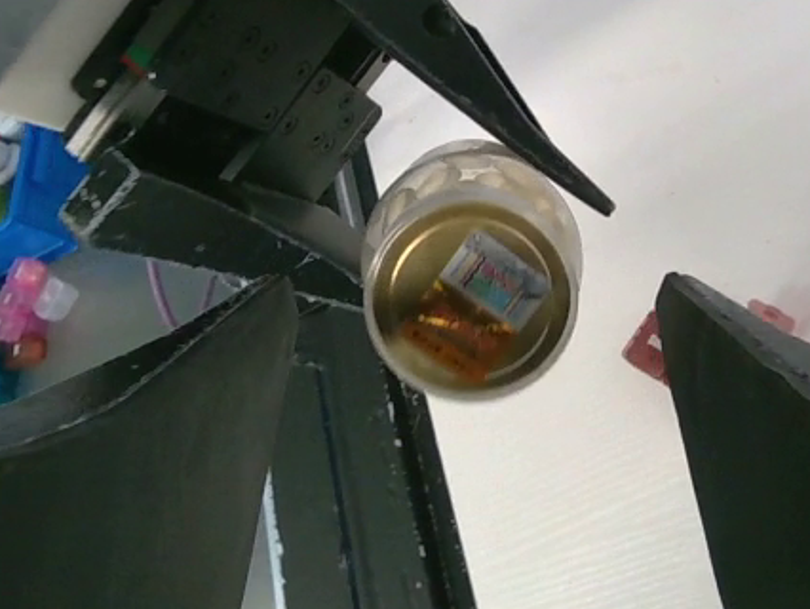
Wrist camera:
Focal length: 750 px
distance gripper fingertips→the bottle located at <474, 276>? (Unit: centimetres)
1.2 centimetres.
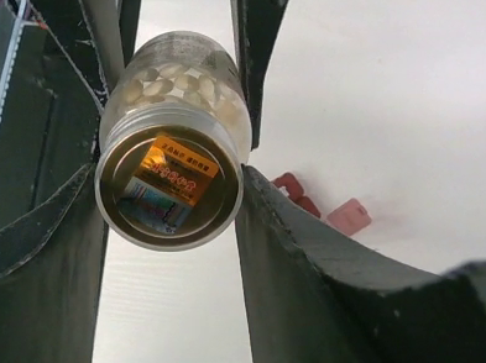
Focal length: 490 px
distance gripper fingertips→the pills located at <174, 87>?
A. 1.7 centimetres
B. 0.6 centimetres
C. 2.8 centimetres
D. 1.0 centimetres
C
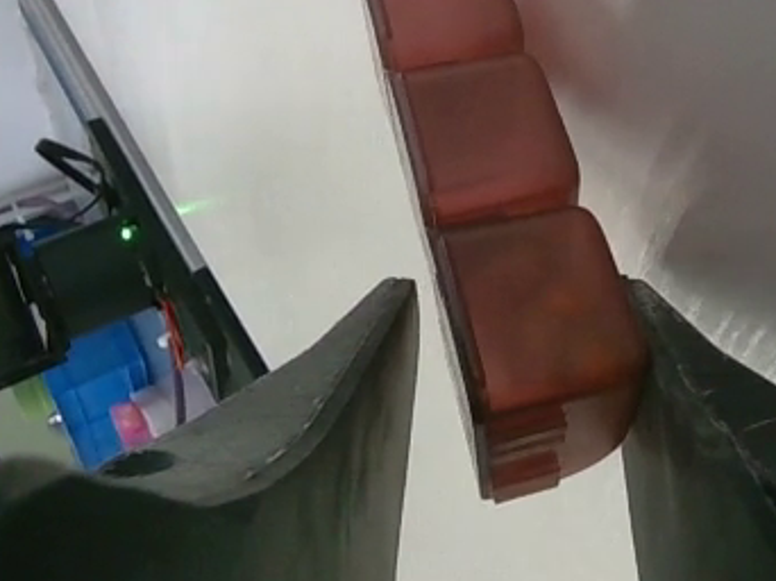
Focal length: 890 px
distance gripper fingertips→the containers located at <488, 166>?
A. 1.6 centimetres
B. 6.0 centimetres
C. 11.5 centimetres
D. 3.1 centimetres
D
